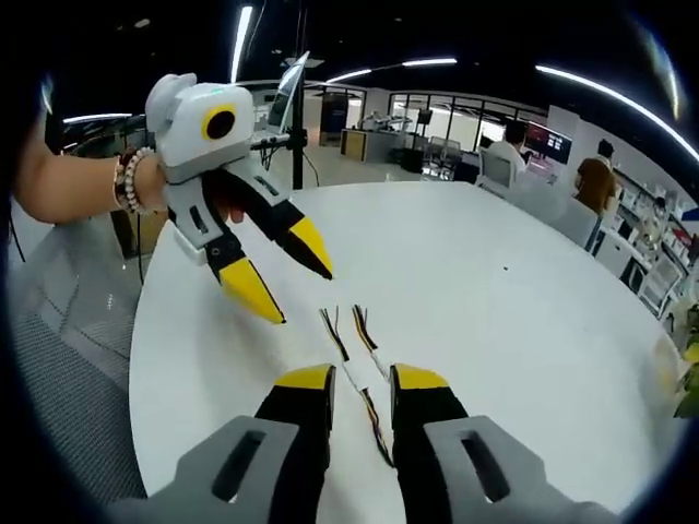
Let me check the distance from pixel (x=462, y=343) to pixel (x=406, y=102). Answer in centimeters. 639.0 centimeters
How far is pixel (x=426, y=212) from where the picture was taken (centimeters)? 55.6 centimeters
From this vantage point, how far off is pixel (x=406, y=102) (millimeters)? 4807 millimeters
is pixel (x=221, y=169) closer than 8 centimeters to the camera no
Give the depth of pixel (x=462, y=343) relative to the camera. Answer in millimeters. 233 millimeters
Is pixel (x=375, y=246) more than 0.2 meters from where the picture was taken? yes
